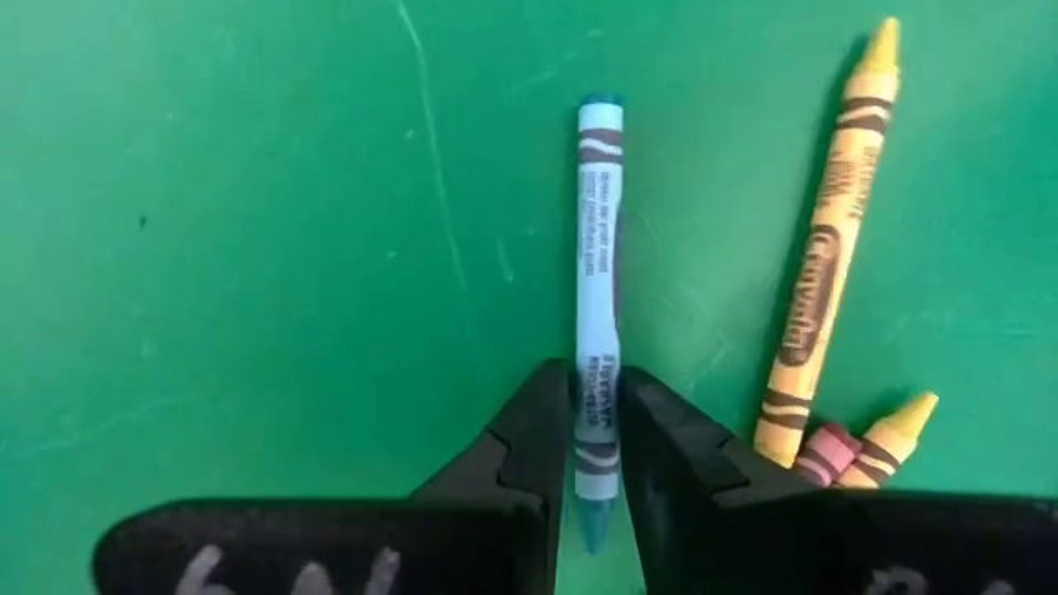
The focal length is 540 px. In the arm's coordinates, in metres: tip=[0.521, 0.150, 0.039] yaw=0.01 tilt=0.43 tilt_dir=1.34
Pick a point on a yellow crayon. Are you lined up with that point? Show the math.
Yellow crayon: pixel (827, 248)
Spot straight below the gripper: (585, 391)
Gap right in the picture: about 0.046 m
Gap up in the picture: about 0.029 m
Picture right, in the arm's axes = (cos(yaw), sin(yaw)) = (cos(0.01), sin(0.01)) = (1.000, 0.010)
Picture up, in the arm's axes = (-sin(yaw), cos(yaw)) = (-0.010, 1.000)
Move = gap right * picture right + gap up * picture up = 0.046 * (1.000, 0.010) + 0.029 * (-0.010, 1.000) = (0.046, 0.029) m
New position = tip + move = (0.521, 0.150) + (0.046, 0.029) = (0.567, 0.179) m
Length of the move = sqrt(0.046^2 + 0.029^2) = 0.054 m
Lined up (within 0.02 m)? 0.054 >= 0.02, so no
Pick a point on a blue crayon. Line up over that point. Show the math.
Blue crayon: pixel (597, 248)
Spot straight below the gripper: (585, 391)
Gap right in the picture: about 0.000 m
Gap up in the picture: about 0.028 m
Picture right, in the arm's axes = (cos(yaw), sin(yaw)) = (cos(0.01), sin(0.01)) = (1.000, 0.010)
Picture up, in the arm's axes = (-sin(yaw), cos(yaw)) = (-0.010, 1.000)
Move = gap right * picture right + gap up * picture up = 0.000 * (1.000, 0.010) + 0.028 * (-0.010, 1.000) = (0.000, 0.028) m
New position = tip + move = (0.521, 0.150) + (0.000, 0.028) = (0.521, 0.178) m
Length of the move = sqrt(0.000^2 + 0.028^2) = 0.028 m
Lined up before moving (within 0.02 m)? 0.028 >= 0.02, so no
